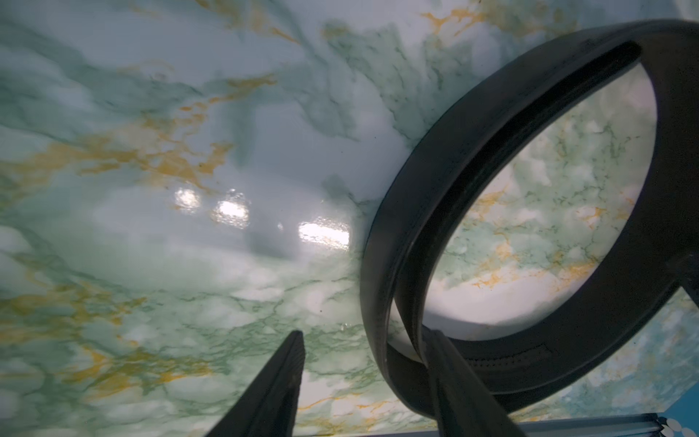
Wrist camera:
Q: How much further along its pointing direction must the tool tip go to reach the level of the doubled strap located at 525,365?
1) 1.2 in
2) 2.0 in
A: 2) 2.0 in
Q: For alignment with the doubled strap located at 525,365, what lateral step should the arm take?
1) right: 4.9 in
2) left: 4.9 in
A: 1) right: 4.9 in
Q: by how far is the doubled strap located at 525,365 above or below the gripper axis in the wrist cam image
1) up: 3.7 in
2) down: 3.7 in
A: 2) down: 3.7 in
